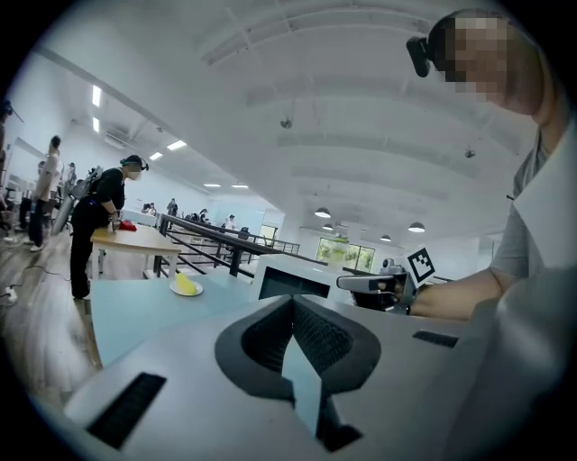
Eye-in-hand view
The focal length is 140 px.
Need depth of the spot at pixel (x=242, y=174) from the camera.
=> 9.1 ft
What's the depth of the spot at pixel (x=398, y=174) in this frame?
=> 9.9 ft
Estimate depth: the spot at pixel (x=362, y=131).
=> 7.6 ft
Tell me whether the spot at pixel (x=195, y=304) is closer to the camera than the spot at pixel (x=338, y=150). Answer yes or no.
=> Yes
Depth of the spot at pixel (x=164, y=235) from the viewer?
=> 4.7 ft
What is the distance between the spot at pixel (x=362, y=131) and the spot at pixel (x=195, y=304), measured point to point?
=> 11.8 ft
